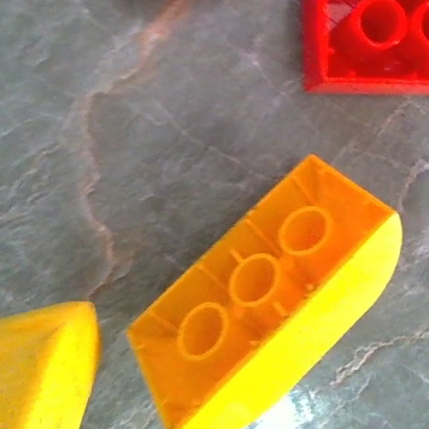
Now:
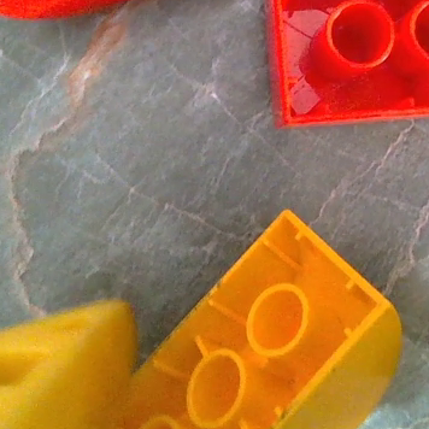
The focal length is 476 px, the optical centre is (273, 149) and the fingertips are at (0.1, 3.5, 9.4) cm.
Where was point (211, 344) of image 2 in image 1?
[245, 254]
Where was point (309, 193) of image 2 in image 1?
[324, 147]
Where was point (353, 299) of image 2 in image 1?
[368, 212]
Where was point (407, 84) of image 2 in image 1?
[410, 65]
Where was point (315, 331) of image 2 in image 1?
[335, 237]
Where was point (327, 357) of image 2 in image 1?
[347, 252]
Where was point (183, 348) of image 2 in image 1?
[222, 257]
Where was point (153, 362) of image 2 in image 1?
[197, 266]
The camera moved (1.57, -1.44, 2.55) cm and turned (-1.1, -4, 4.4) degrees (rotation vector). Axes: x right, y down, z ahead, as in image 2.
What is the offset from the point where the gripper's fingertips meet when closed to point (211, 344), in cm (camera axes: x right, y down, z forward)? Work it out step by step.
Match in image 1: (245, 254)
Lens distortion: small
Without the rotation = (245, 254) rotated by (1.1, 4, -4.4) degrees = (286, 245)
Parallax in y = 245 - 344 = -99 px
Pixels from centre = 245 - 149 = 96 px
Depth = (focal length · move down - pixels from centre · move ahead) / parallax = (476 · (-1.44) - 96 · 2.55) / (-99) = (-685.44 - 244.8) / (-99) = -930.24 / (-99) = 9.4 cm
Right of the camera = (x - centre x) · depth / focal length = (211 - 273) · 9.4 / 476 = -1.2 cm
Down from the camera = (y - centre y) · depth / focal length = (344 - 149) · 9.4 / 476 = 3.9 cm
Offset = (right, down, depth) - fingertips = (-1.2, 3.9, 9.4) - (0.1, 3.5, 9.4) = (-1.3, 0.4, 0.0) cm
Would the fingertips close on that exact spot? yes
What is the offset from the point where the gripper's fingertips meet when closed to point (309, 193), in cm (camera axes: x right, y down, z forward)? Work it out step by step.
Match in image 1: (324, 147)
Lens distortion: small
Without the rotation = (324, 147) rotated by (1.1, 4, -4.4) degrees = (357, 133)
Parallax in y = 133 - 193 = -60 px
Pixels from centre = 133 - 149 = -16 px
Depth = (focal length · move down - pixels from centre · move ahead) / parallax = (476 · (-1.44) - (-16) · 2.55) / (-60) = (-685.44 - (-40.8)) / (-60) = -644.64 / (-60) = 10.7 cm
Right of the camera = (x - centre x) · depth / focal length = (309 - 273) · 10.7 / 476 = 0.8 cm
Down from the camera = (y - centre y) · depth / focal length = (193 - 149) · 10.7 / 476 = 1.0 cm
Offset = (right, down, depth) - fingertips = (0.8, 1.0, 10.7) - (0.1, 3.5, 9.4) = (0.7, -2.5, 1.3) cm
Would the fingertips close on that exact spot? no
